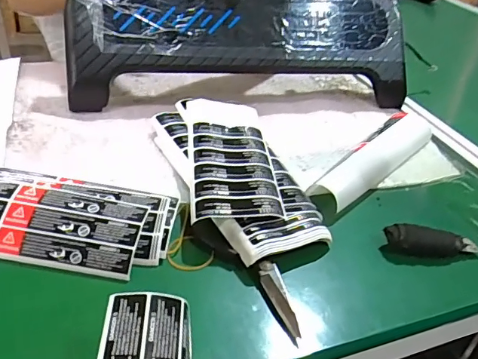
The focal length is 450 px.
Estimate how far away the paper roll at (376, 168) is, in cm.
56.5
